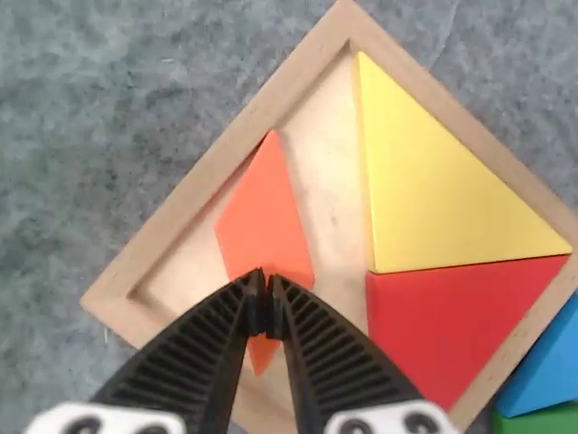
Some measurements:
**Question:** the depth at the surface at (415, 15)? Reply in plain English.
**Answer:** Looking through the camera, the surface at (415, 15) is about 140 mm away.

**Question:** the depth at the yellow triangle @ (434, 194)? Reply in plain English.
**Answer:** Looking through the camera, the yellow triangle @ (434, 194) is about 137 mm away.

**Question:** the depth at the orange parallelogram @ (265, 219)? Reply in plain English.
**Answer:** Looking through the camera, the orange parallelogram @ (265, 219) is about 135 mm away.

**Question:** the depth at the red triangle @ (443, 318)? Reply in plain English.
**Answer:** Looking through the camera, the red triangle @ (443, 318) is about 137 mm away.

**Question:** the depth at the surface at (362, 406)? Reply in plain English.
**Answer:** Looking through the camera, the surface at (362, 406) is about 81 mm away.

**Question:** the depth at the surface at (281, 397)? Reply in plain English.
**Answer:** Looking through the camera, the surface at (281, 397) is about 134 mm away.

